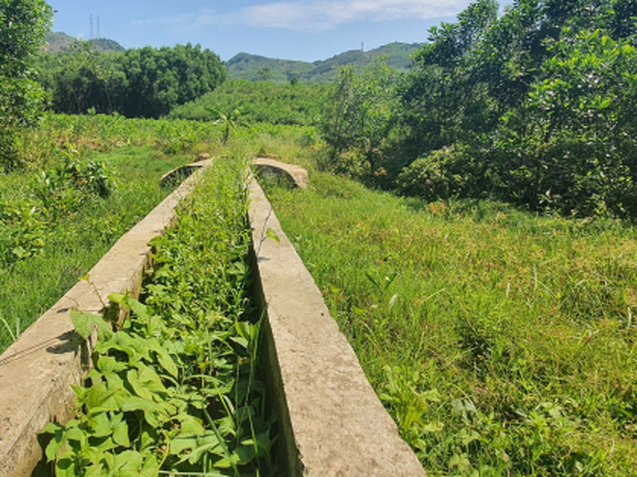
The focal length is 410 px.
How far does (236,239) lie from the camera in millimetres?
3009

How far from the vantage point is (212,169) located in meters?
5.63

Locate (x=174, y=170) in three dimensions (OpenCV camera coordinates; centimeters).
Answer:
(-262, -121, 696)

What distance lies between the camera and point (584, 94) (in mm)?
6991

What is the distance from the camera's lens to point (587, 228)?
529cm

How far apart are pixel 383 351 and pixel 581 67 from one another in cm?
658

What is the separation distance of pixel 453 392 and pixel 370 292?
92 cm

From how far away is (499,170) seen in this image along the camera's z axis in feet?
26.5

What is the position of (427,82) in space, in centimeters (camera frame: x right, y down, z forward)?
(245, -371, 1023)

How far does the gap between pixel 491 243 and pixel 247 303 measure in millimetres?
2587

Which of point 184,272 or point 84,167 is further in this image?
point 84,167

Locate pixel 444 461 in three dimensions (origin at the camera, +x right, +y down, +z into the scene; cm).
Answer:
(44, 82, 167)

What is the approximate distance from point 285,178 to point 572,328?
5288mm

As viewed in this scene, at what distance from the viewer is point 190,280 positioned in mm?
2227

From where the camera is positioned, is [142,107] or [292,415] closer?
[292,415]

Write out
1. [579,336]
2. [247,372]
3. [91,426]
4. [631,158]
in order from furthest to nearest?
[631,158]
[579,336]
[247,372]
[91,426]

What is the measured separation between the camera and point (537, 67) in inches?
343

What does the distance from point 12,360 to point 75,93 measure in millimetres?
56322

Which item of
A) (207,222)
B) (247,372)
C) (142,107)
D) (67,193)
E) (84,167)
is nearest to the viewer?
(247,372)

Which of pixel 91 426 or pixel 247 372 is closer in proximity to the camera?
pixel 91 426

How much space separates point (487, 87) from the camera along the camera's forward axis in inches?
379

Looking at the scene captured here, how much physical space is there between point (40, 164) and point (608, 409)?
725 centimetres

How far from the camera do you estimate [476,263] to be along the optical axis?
144 inches
